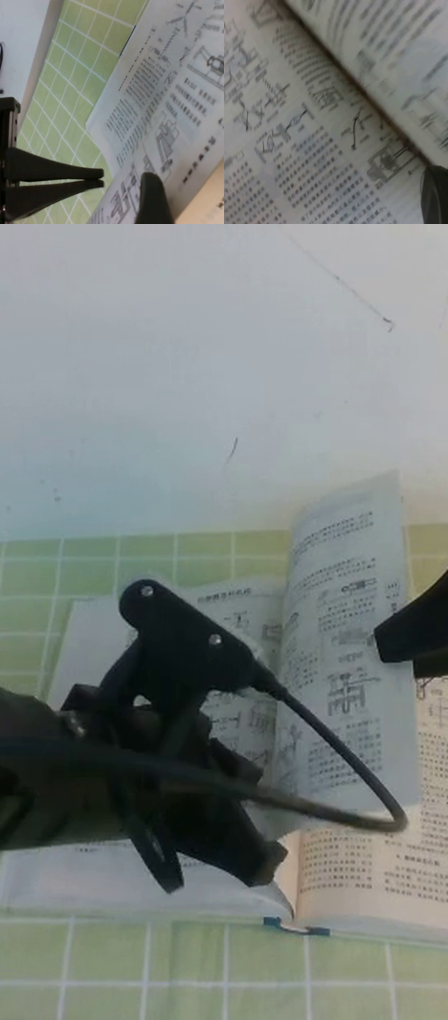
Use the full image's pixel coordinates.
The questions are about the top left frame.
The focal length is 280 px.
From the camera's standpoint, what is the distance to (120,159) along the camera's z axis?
1.087 feet

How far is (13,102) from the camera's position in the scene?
0.251 m

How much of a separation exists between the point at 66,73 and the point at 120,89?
0.520 feet

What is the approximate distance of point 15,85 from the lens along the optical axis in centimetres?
66.8

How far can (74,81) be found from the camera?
46.9 centimetres

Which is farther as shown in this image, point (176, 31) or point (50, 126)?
point (50, 126)

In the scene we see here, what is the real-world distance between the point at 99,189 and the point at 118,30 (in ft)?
0.724

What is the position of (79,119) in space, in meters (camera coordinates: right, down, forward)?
(-0.050, 0.011, 0.439)

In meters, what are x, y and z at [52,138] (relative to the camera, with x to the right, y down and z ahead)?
(-0.106, 0.047, 0.494)

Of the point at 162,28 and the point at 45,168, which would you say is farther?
the point at 162,28

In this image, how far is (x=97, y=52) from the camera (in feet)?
1.420

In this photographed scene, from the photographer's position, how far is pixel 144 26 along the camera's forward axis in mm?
360

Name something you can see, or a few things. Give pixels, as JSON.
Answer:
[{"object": "page", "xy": [191, 93]}]

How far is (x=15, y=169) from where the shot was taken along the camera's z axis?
21.5cm

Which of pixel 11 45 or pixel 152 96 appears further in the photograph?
pixel 11 45

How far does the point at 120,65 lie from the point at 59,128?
0.165 metres

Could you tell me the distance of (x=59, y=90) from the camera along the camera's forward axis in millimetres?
503

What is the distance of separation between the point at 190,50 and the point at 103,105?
6.08 inches
